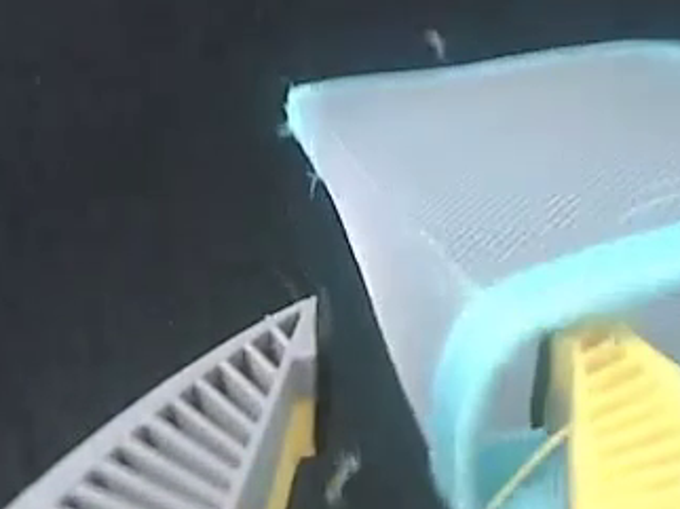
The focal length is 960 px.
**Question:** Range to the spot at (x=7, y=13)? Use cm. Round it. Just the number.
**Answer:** 37

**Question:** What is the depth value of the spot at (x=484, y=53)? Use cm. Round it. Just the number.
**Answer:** 33

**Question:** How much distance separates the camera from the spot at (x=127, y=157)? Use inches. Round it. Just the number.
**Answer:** 14

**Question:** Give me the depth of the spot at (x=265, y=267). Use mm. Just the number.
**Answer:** 332

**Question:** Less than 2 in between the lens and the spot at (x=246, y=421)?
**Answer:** no

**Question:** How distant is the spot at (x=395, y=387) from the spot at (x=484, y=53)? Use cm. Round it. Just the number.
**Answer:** 12

